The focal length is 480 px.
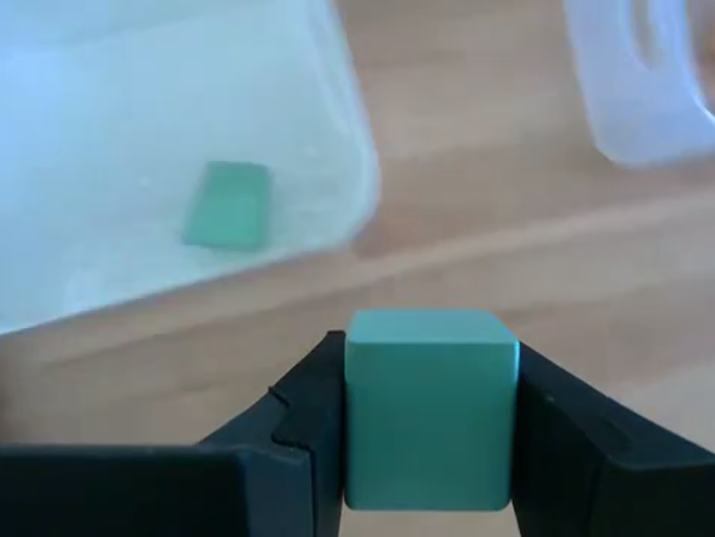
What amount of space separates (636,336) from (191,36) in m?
0.275

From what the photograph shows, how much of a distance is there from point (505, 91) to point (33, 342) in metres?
0.264

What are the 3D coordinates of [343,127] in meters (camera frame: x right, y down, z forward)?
(-0.007, -0.071, 0.245)

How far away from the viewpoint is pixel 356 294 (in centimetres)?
24.1

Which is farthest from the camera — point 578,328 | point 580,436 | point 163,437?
point 578,328

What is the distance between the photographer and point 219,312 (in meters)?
0.235

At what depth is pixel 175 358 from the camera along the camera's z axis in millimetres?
232

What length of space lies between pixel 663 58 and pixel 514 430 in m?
0.274

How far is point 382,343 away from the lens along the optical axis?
0.080 metres

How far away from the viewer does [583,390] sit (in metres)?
0.076

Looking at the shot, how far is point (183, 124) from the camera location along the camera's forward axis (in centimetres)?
23.5

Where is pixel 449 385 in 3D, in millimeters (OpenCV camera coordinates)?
(15, 20, 80)

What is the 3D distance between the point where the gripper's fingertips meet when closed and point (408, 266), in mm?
138

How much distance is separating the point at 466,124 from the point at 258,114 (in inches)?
4.21

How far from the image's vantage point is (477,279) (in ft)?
0.812

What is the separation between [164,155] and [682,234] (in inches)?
10.86

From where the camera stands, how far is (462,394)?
80mm

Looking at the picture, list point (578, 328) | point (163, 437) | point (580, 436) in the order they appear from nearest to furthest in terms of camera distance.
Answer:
point (580, 436), point (163, 437), point (578, 328)

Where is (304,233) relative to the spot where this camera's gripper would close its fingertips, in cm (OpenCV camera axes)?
(-4.0, -3.7, 12.9)

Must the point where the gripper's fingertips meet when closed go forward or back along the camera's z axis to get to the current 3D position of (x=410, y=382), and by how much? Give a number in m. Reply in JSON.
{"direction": "back", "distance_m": 0.029}

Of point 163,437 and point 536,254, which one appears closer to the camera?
point 163,437

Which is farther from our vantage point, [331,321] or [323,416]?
[331,321]

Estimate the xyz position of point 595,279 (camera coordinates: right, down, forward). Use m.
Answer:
(0.128, 0.006, 0.253)

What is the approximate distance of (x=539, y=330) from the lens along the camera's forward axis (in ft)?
0.817

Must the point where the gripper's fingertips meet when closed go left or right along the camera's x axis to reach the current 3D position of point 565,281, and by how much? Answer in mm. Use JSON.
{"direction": "right", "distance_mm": 96}

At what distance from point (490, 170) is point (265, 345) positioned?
0.146 meters

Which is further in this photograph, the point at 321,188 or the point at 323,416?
the point at 321,188
